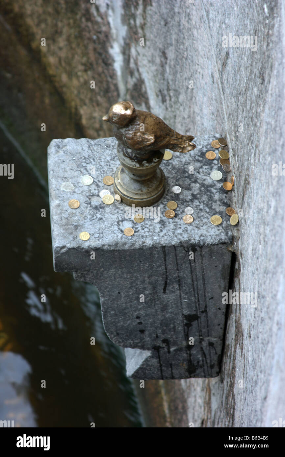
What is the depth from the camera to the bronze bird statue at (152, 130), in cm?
345.8
